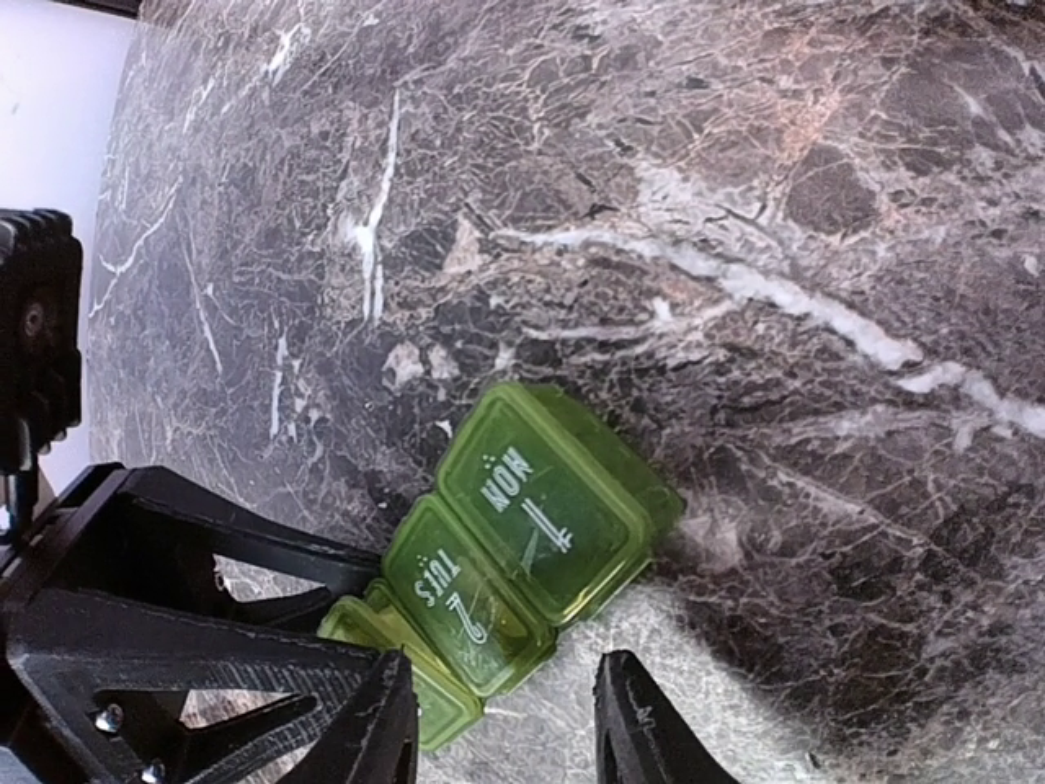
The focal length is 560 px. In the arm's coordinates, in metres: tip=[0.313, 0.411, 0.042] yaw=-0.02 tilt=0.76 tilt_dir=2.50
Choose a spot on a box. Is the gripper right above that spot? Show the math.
Box: at (531, 523)
Going straight down, the gripper lands at: (522, 669)
Error right in the picture ~ 0.002 m
Error up in the picture ~ 0.030 m
Picture right, in the arm's axes = (cos(yaw), sin(yaw)) = (cos(-0.02), sin(-0.02)) = (1.000, -0.020)
Picture up, in the arm's axes = (-sin(yaw), cos(yaw)) = (0.020, 1.000)
Move = error right * picture right + error up * picture up = 0.002 * (1.000, -0.020) + 0.030 * (0.020, 1.000) = (0.003, 0.030) m
Target = tip + move = (0.313, 0.411) + (0.003, 0.030) = (0.316, 0.441) m
Length of the move = sqrt(0.003**2 + 0.030**2) = 0.030 m
Lined up (within 0.02 m)? 0.030 >= 0.02, so no
